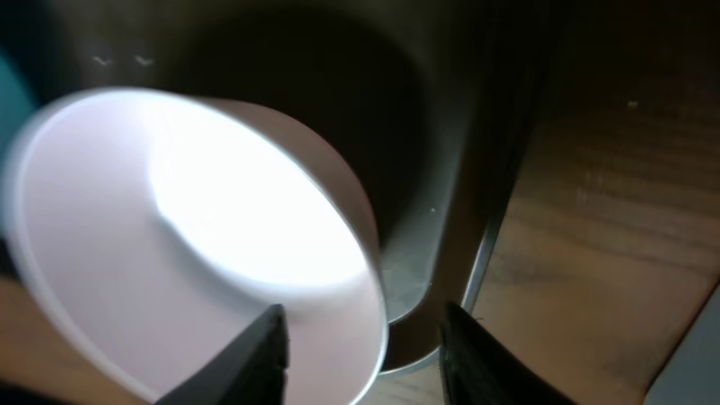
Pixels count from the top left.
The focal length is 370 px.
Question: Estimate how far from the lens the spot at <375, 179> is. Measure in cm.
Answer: 13.0 centimeters

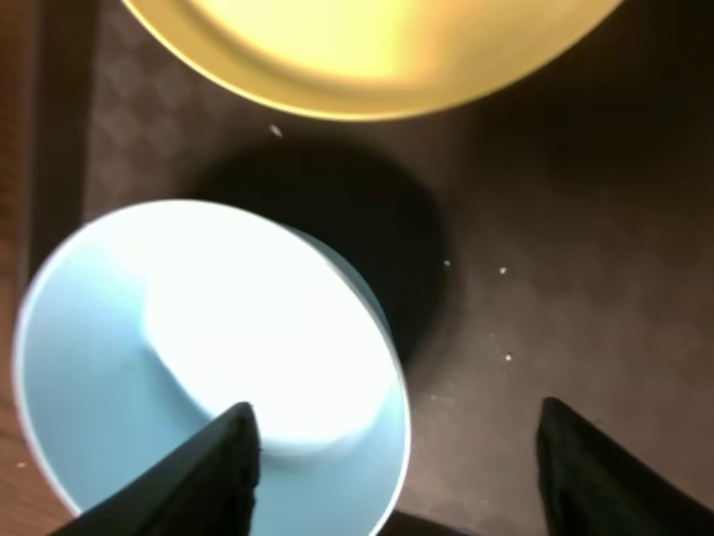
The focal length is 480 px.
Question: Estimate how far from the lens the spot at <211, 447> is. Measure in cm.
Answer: 7.5 centimeters

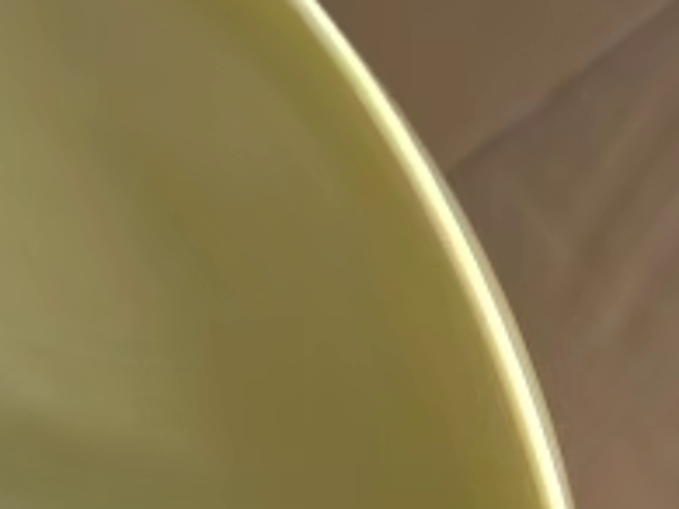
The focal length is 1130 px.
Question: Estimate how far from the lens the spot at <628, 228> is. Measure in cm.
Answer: 46.4 centimeters

